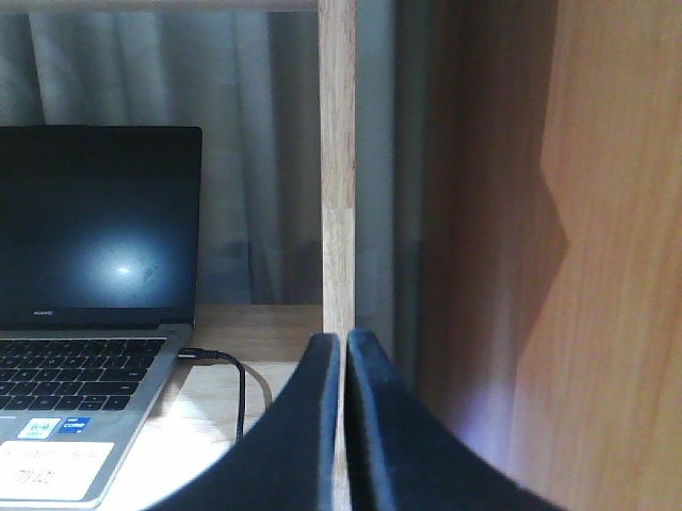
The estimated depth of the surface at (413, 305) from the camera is 74.8 cm.
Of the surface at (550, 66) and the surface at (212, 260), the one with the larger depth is the surface at (212, 260).
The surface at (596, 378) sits 31.1 cm from the camera.
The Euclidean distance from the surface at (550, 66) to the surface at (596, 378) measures 20.6 cm.
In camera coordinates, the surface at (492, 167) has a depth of 46.2 cm.
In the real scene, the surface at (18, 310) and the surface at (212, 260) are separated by 22.6 cm, point to point.
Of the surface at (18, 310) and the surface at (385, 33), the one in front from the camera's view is the surface at (18, 310).
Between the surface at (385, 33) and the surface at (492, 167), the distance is 26.2 cm.
